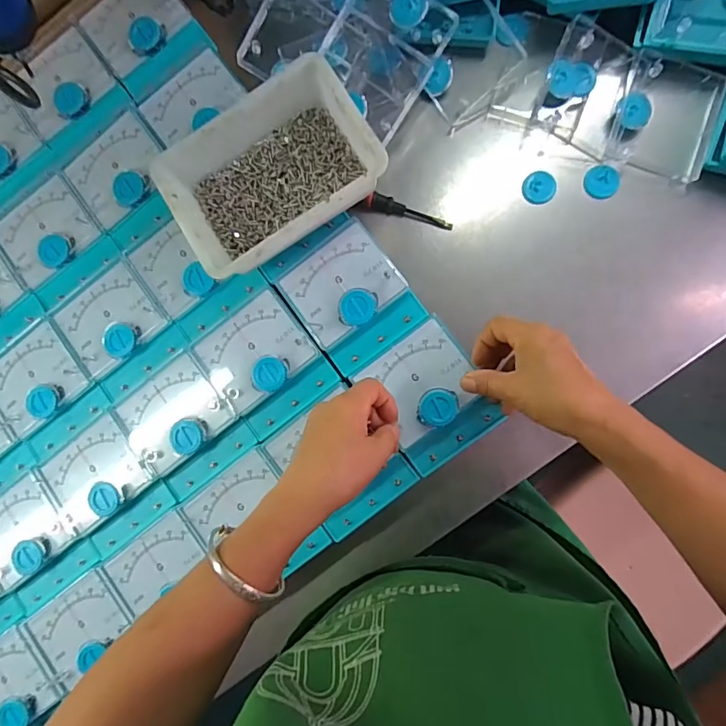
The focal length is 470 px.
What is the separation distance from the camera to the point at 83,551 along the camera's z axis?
45.8 centimetres

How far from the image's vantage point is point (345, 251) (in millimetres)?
437

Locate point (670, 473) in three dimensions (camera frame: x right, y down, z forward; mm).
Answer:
(188, 68, 288)

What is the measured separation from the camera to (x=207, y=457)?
0.451 m

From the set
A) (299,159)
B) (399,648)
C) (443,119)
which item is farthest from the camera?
(443,119)

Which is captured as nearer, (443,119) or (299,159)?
(299,159)

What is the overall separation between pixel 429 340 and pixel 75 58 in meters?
0.451

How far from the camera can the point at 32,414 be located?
46.0 cm

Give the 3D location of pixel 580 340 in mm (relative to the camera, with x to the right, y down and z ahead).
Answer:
(207, -22, 447)

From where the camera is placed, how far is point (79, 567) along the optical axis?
0.457 m

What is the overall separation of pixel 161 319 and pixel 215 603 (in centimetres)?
27.3

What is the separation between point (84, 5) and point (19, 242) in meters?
0.246

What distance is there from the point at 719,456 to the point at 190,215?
1.267 m

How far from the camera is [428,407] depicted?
0.412 metres

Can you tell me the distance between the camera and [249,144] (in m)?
0.426

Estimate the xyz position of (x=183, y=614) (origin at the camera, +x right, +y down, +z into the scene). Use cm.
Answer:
(-10.4, 14.7, 27.4)

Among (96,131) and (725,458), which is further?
(725,458)

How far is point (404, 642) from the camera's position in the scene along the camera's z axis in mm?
240

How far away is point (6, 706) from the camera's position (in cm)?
45.2

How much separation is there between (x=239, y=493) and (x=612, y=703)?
1.100 feet

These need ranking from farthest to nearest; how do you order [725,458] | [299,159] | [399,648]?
[725,458]
[299,159]
[399,648]

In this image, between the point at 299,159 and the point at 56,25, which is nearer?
the point at 299,159

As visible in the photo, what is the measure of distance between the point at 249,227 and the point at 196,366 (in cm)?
14.0
